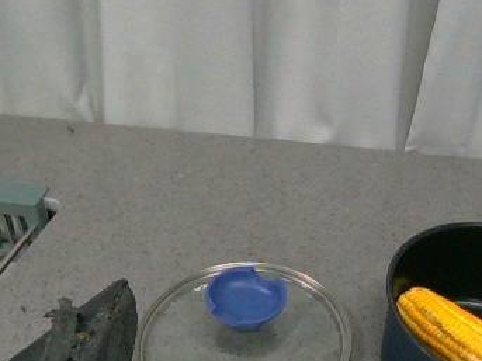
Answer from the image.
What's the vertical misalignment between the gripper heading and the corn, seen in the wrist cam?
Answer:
7.9 in down.
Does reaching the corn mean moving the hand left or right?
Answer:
Right.
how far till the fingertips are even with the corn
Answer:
Approx. 7.8 in.
